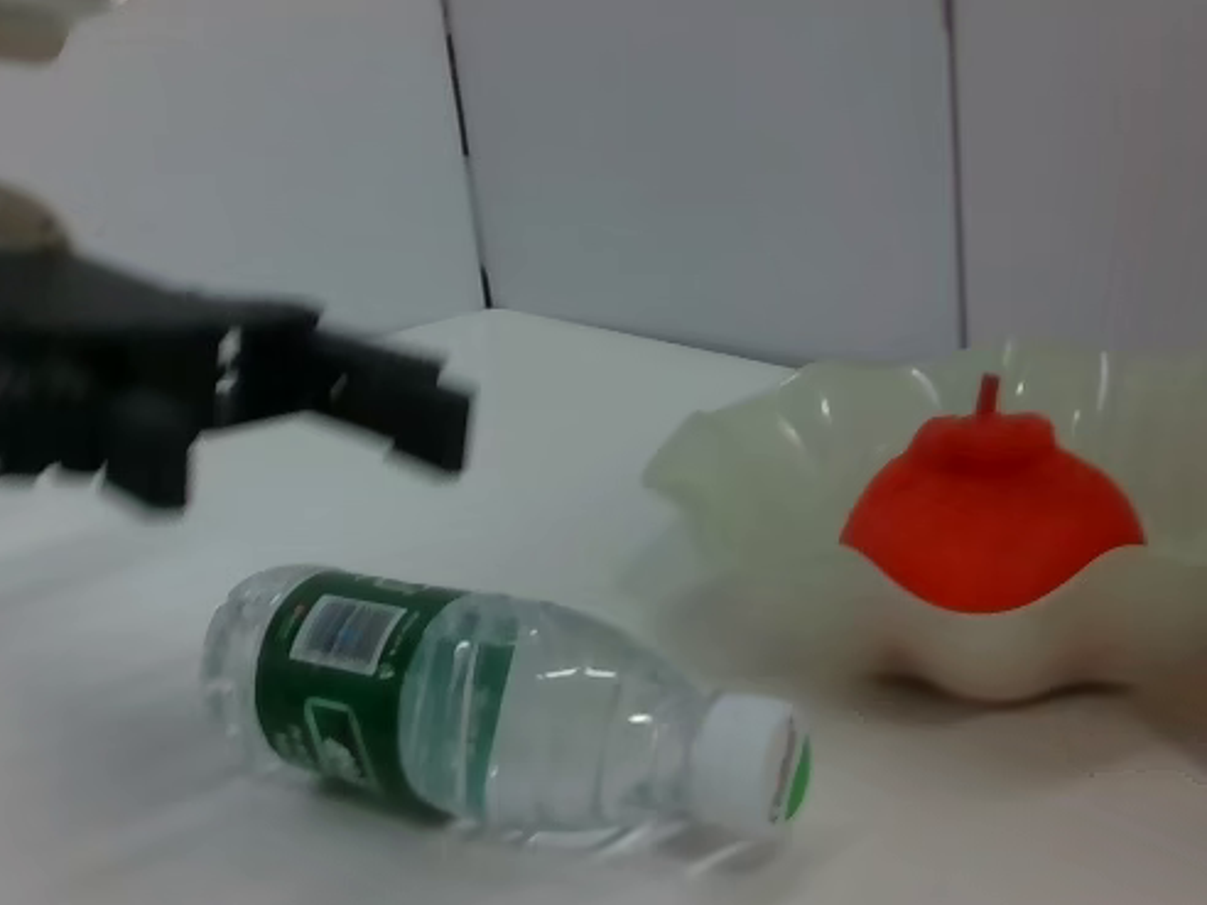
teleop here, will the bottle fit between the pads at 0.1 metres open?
yes

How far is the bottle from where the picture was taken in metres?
0.382

